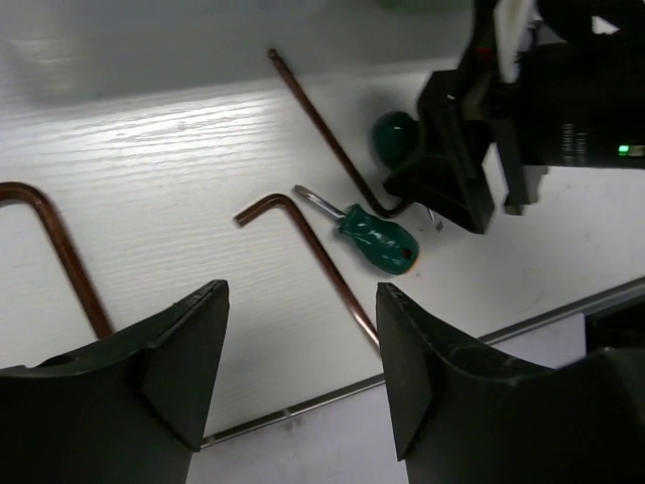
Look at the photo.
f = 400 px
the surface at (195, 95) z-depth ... 24.9 centimeters.
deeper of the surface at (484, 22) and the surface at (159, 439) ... The surface at (484, 22).
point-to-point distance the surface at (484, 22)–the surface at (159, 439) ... 20.1 centimeters.
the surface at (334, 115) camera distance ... 28.0 centimeters.
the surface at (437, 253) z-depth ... 31.5 centimeters.
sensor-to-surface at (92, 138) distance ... 23.3 centimeters.
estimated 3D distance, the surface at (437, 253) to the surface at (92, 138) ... 25.4 centimeters.
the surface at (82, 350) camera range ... 8.3 centimeters.
